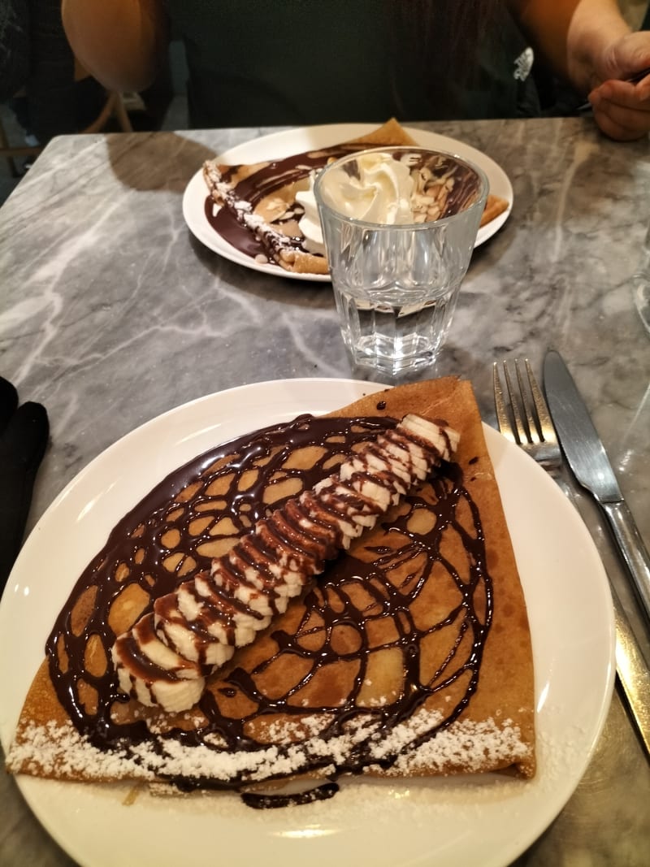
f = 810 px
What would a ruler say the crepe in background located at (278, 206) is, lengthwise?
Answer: My estimate is 211 mm.
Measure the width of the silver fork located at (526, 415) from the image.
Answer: My estimate is 27 mm.
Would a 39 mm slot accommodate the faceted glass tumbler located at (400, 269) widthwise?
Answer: No.
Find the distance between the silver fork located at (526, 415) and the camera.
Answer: I'd estimate 424 mm.
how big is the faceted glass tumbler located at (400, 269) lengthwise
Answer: My estimate is 128 mm.
